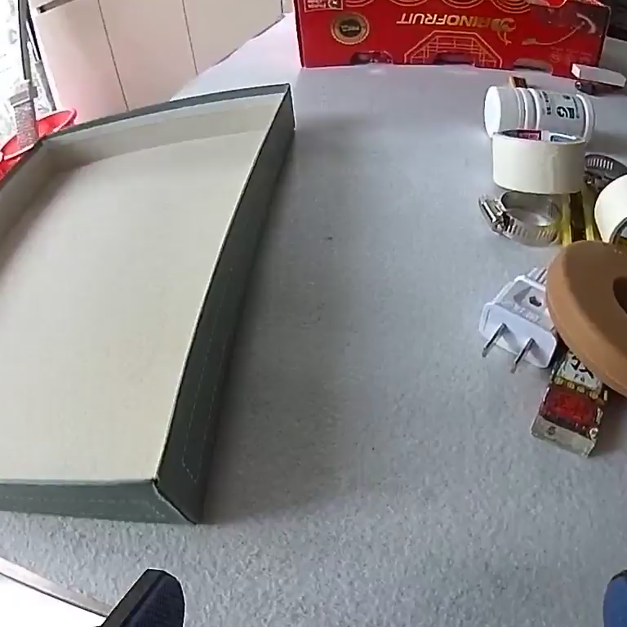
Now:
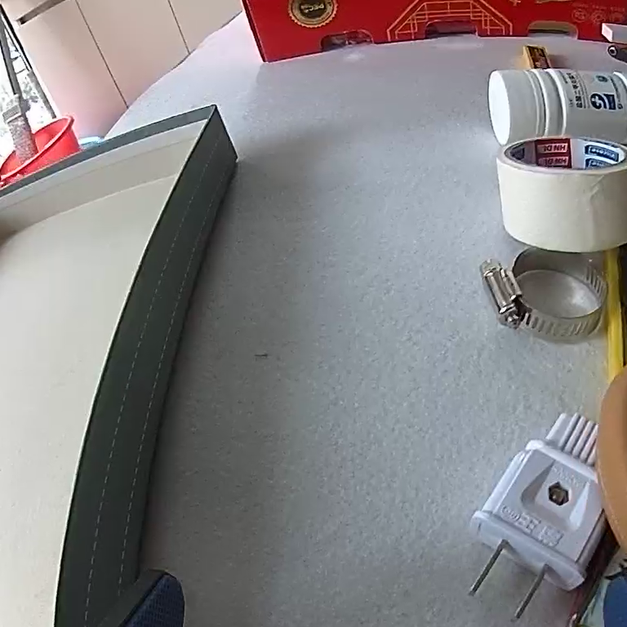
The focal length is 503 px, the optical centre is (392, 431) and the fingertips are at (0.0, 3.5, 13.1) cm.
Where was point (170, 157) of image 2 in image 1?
[250, 117]
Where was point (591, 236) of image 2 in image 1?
[551, 184]
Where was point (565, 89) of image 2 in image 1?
[540, 102]
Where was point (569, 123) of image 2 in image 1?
[541, 122]
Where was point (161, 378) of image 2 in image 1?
[251, 249]
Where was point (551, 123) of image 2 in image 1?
[529, 121]
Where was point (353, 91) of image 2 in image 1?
[379, 95]
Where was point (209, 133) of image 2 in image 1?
[286, 102]
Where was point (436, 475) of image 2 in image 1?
[452, 304]
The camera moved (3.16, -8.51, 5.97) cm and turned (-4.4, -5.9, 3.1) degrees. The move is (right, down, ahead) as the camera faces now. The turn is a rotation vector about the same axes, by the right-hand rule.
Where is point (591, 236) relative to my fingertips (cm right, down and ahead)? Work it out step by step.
Same point in image 1: (551, 184)
Lens distortion: too large to triangulate
Estimated depth ~ 15.0 cm
Right of the camera ~ 6.7 cm
Down from the camera ~ -6.6 cm
From the fingertips = (right, down, depth) - fingertips = (6.7, -6.6, 15.0) - (0.0, 3.5, 13.1) = (6.7, -10.1, 1.9) cm
Would the fingertips close on that exact spot? no
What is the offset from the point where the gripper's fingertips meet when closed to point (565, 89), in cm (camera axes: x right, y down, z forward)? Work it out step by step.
Same point in image 1: (540, 102)
Lens distortion: too large to triangulate
Estimated depth ~ 17.3 cm
Right of the camera ~ 7.6 cm
Down from the camera ~ -15.0 cm
From the fingertips = (right, down, depth) - fingertips = (7.6, -15.0, 17.3) - (0.0, 3.5, 13.1) = (7.6, -18.5, 4.2) cm
Would the fingertips close on that exact spot? no
